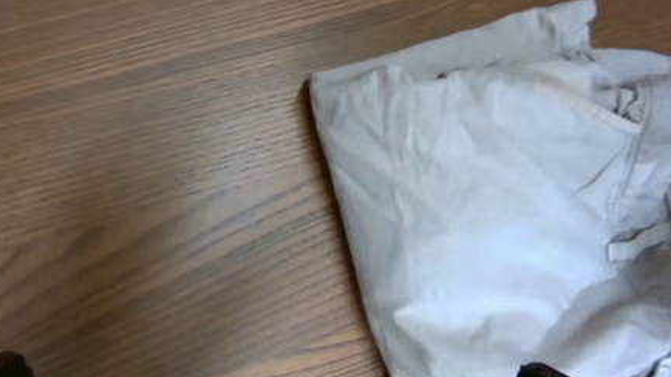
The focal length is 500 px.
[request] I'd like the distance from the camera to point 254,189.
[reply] It's 341 millimeters away.
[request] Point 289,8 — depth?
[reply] That's 353 millimeters.
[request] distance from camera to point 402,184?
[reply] 315 millimeters.
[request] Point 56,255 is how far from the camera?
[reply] About 302 millimeters.
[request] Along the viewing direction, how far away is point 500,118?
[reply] Depth: 321 millimeters.
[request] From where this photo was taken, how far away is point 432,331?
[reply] Looks like 327 millimeters.
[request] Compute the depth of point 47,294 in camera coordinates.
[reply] Close to 299 millimeters.
